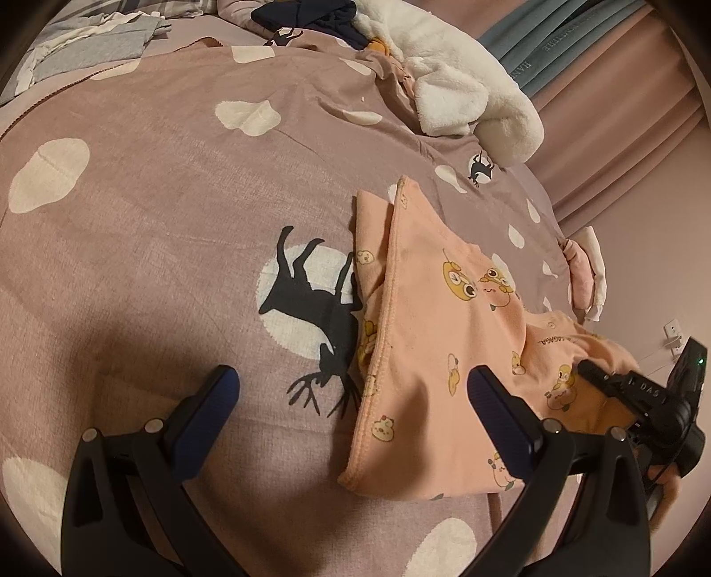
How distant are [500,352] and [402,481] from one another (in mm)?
138

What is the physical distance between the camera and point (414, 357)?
13.2cm

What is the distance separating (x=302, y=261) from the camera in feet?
0.488

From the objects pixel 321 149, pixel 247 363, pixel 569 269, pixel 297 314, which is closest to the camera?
pixel 247 363

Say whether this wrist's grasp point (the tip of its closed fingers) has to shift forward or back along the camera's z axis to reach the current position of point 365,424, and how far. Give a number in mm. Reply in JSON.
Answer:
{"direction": "back", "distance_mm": 26}

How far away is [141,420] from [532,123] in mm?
682

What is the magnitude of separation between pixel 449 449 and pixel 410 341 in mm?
64

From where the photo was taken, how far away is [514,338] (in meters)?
0.219

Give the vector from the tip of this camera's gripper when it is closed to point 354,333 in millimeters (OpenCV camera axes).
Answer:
(0, -12, 14)

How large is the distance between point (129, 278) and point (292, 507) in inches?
4.55

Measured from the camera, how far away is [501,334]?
8.17 inches

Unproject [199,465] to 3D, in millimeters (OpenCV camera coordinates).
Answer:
(-49, 55, 63)

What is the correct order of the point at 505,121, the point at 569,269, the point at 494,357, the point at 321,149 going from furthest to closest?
1. the point at 569,269
2. the point at 505,121
3. the point at 321,149
4. the point at 494,357

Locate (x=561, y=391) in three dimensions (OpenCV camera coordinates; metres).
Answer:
(0.183, 0.090, 0.181)

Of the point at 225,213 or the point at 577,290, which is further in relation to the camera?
the point at 577,290

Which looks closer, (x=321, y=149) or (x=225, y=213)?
(x=225, y=213)

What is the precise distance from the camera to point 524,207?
53.0 cm

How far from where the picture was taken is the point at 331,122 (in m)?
0.264

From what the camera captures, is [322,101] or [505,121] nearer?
[322,101]

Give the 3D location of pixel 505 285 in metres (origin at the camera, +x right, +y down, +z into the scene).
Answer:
(0.141, -0.005, 0.232)

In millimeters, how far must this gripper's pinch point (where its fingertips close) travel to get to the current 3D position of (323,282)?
48

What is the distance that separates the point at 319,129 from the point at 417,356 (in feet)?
0.759

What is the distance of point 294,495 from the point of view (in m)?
0.085

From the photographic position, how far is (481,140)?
0.509m

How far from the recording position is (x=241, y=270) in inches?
4.85

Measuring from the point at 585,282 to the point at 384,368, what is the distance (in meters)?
0.804

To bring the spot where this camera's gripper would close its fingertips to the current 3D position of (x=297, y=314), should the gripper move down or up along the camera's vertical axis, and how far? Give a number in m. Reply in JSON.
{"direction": "up", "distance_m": 0.023}
